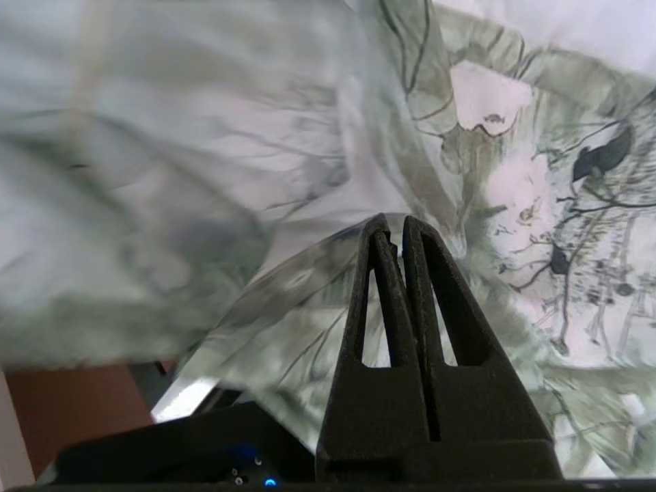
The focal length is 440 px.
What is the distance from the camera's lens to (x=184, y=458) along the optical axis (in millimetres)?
383

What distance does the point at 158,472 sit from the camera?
14.13 inches

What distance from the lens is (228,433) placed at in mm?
438

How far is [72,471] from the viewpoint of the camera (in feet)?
1.032

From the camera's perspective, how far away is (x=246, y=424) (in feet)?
1.520

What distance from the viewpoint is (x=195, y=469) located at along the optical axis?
1.292 ft

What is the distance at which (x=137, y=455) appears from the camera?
35.7cm

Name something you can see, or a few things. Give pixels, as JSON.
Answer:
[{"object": "shirt", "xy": [577, 206]}]
